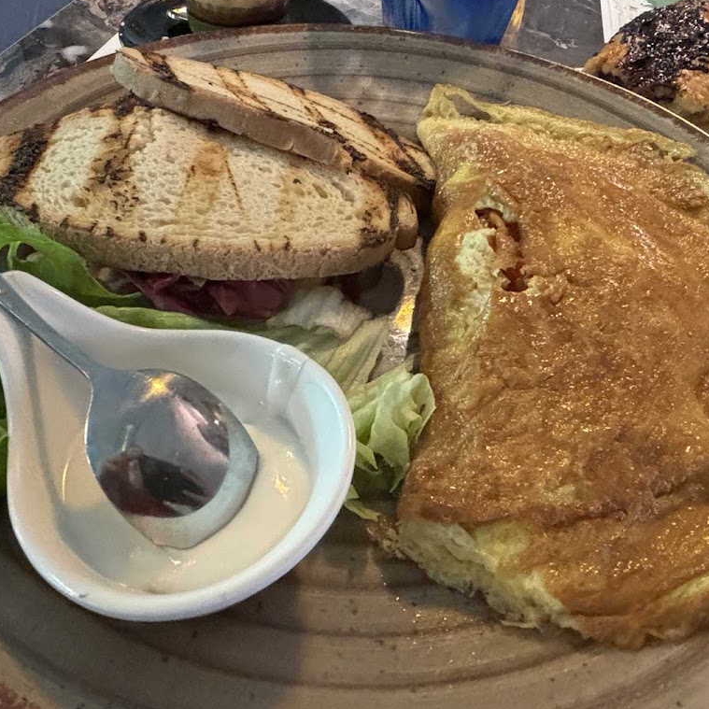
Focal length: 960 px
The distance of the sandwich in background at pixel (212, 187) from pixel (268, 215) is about 22 millimetres.
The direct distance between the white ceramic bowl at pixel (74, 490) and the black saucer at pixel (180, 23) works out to 271 millimetres.
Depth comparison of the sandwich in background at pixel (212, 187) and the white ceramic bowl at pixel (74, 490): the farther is the sandwich in background.
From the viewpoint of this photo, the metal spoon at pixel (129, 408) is 251 millimetres away.
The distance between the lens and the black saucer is 451 millimetres.
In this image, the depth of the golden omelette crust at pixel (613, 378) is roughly 277 millimetres.
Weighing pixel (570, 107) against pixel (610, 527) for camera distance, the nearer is pixel (610, 527).
